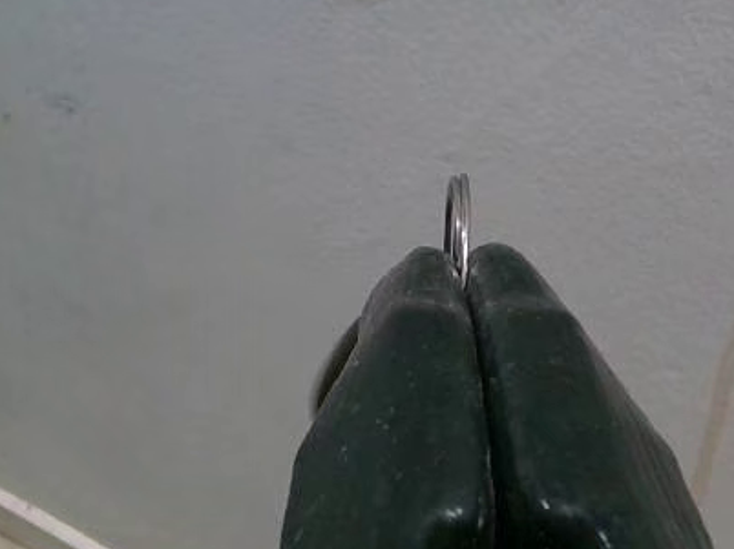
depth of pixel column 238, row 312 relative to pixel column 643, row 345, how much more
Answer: 5.8 in.
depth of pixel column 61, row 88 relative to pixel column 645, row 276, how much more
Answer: 5.6 in.
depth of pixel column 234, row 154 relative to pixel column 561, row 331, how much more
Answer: 15.6 in.
